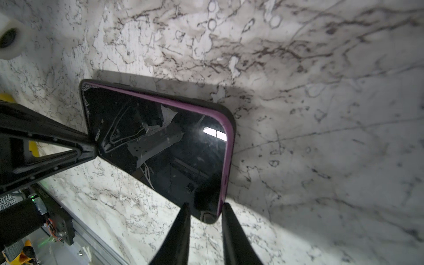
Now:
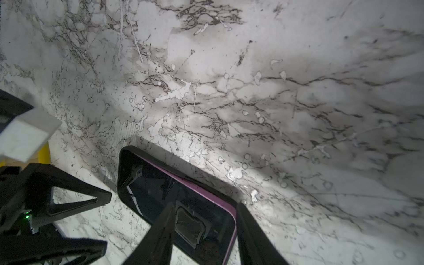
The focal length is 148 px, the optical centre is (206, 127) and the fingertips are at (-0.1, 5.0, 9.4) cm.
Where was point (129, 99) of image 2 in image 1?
[66, 16]
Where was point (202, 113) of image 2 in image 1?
out of view
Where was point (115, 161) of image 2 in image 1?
[79, 108]
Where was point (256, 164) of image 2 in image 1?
[228, 10]
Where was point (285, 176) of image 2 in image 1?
[275, 3]
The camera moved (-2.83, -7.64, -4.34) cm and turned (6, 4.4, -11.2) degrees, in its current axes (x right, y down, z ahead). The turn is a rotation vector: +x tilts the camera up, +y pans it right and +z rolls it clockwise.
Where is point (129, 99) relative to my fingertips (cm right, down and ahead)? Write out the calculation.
Same point in image 1: (66, 16)
Lens distortion: small
Corrected for the turn = (66, 16) rotated by (-6, -4.4, 11.2) degrees = (79, 7)
Disparity in y = 7 - 99 = -92 px
Pixels from centre = 7 - 127 = -120 px
Depth = (focal length * move down - pixels from centre * move ahead) / disparity = (148 * (-7.64) - (-120) * (-4.34)) / (-92) = (-1130.72 - 520.8) / (-92) = -1651.52 / (-92) = 18.0 cm
Right of the camera ~ -9.3 cm
Down from the camera ~ -3.2 cm
From the fingertips = (right, down, depth) - fingertips = (-9.3, -3.2, 18.0) - (-0.1, 5.0, 9.4) = (-9.2, -8.2, 8.6) cm
Between the fingers? no
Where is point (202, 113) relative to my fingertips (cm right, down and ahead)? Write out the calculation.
Same point in image 1: out of view, so can't triangulate
Depth by eye ~ 14.6 cm
Right of the camera = (x - centre x) * depth / focal length = (202 - 206) * 14.6 / 148 = -0.4 cm
Down from the camera = (y - centre y) * depth / focal length = (113 - 127) * 14.6 / 148 = -1.4 cm
From the fingertips = (right, down, depth) - fingertips = (-0.4, -1.4, 14.6) - (-0.1, 5.0, 9.4) = (-0.3, -6.4, 5.2) cm
Between the fingers? no
